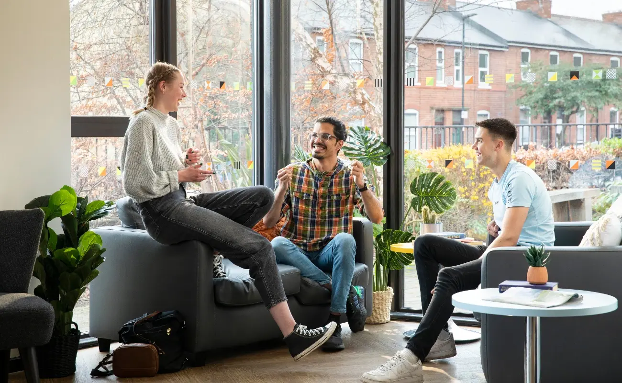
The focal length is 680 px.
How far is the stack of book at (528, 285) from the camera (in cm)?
256.2
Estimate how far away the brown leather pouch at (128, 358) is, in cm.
322.9
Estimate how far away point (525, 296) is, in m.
2.408
